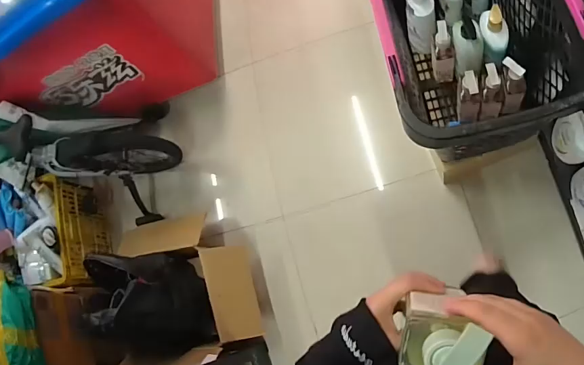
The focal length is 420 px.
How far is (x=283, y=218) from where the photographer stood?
1362mm

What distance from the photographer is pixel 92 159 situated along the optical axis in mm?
1411

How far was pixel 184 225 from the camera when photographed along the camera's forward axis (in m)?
1.301

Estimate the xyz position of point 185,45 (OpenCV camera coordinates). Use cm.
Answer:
(-36.7, -42.0, 128.3)

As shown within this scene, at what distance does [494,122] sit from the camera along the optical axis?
1.910 feet

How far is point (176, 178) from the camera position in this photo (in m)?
1.428

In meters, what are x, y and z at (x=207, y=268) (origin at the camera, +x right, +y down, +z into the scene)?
(-0.256, 0.252, 1.199)

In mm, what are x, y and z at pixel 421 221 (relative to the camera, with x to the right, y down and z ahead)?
(399, 127, 1263)

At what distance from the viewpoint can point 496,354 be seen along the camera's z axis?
0.917 feet

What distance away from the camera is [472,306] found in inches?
11.75

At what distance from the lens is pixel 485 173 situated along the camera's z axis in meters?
1.202

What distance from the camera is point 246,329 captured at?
3.960 feet
